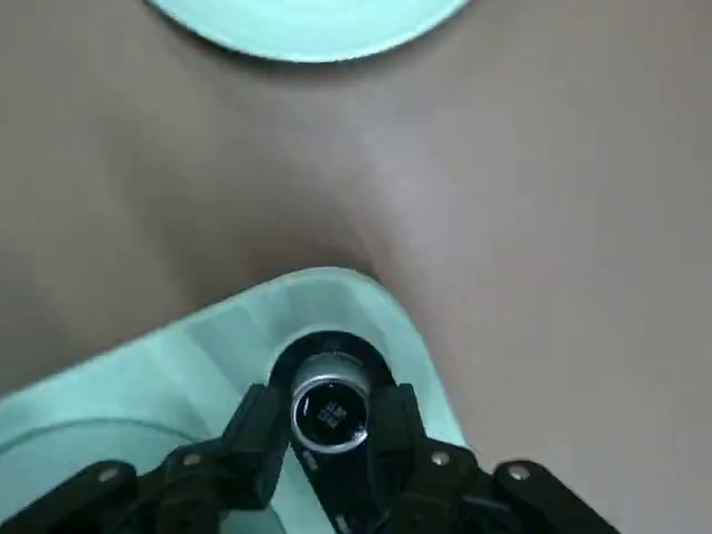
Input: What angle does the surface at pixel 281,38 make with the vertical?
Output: 52°.
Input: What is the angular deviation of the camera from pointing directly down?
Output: 8°.
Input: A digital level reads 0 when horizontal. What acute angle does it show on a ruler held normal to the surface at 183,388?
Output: 88°.
